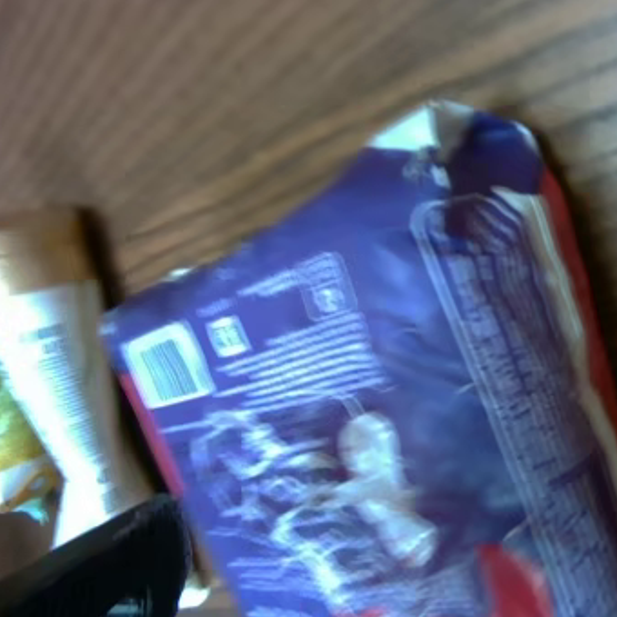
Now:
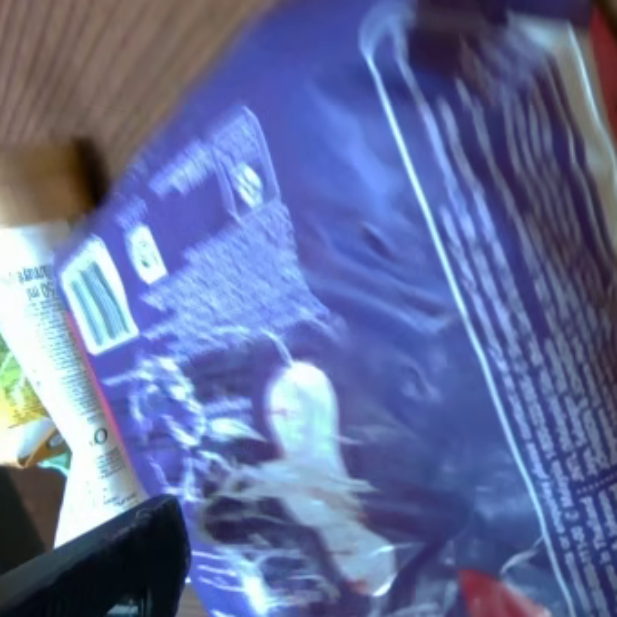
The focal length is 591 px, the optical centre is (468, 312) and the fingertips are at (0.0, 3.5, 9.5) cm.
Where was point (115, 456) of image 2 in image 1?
[118, 492]
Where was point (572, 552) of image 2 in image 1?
[545, 526]
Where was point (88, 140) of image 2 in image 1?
[91, 210]
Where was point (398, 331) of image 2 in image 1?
[435, 393]
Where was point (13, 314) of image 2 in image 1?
[24, 370]
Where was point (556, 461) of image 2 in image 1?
[535, 470]
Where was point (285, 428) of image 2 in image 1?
[354, 459]
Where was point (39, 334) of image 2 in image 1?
[49, 387]
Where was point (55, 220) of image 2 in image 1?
[65, 284]
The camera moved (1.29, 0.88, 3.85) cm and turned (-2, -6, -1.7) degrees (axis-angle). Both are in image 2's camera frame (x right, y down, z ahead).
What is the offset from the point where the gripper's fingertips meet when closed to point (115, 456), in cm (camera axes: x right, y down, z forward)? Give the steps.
Match in image 1: (118, 492)
Lens distortion: small
Without the rotation = (118, 492) rotated by (2, 6, 1.7) degrees = (195, 452)
Shift in x = 195 - 115 = 80 px
Pixels from centre = 195 - 468 = -273 px
Depth = (focal length * move right - pixels from centre * move ahead) / shift = (591 * 1.29 - (-273) * 3.85) / 80 = (762.39 - (-1051.05)) / 80 = 1813.44 / 80 = 22.7 cm
Right of the camera: about -13.8 cm
Down from the camera: about 5.6 cm
From the fingertips = (right, down, depth) - fingertips = (-13.8, 5.6, 22.7) - (0.0, 3.5, 9.5) = (-13.8, 2.1, 13.2) cm
Between the fingers? no
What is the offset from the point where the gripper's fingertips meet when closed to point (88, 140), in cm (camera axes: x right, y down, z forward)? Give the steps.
Match in image 1: (91, 210)
Lens distortion: small
Without the rotation = (91, 210) rotated by (2, 6, 1.7) degrees = (174, 185)
Shift in x = 174 - 88 = 86 px
Pixels from centre = 174 - 468 = -294 px
Depth = (focal length * move right - pixels from centre * move ahead) / shift = (591 * 1.29 - (-294) * 3.85) / 86 = (762.39 - (-1131.9)) / 86 = 1894.29 / 86 = 22.0 cm
Right of the camera: about -14.3 cm
Down from the camera: about -6.5 cm
From the fingertips = (right, down, depth) - fingertips = (-14.3, -6.5, 22.0) - (0.0, 3.5, 9.5) = (-14.3, -10.0, 12.5) cm
Between the fingers? no
